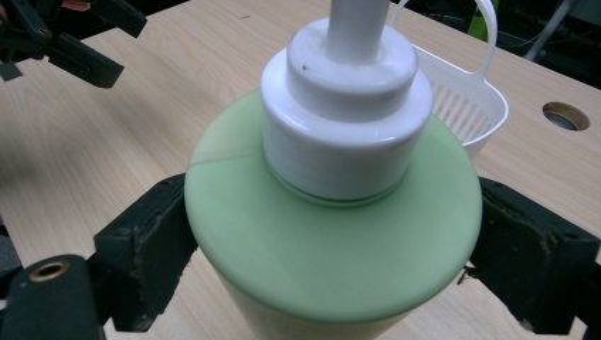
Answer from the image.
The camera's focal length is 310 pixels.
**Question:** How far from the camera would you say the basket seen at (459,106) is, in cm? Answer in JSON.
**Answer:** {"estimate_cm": 25.3}

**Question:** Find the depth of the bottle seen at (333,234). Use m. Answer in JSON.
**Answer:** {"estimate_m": 0.061}

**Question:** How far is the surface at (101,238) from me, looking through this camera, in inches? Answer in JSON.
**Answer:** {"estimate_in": 2.4}

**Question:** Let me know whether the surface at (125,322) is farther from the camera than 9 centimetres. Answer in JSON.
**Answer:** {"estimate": false}

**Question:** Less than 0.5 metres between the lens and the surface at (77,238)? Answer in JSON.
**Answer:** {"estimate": true}

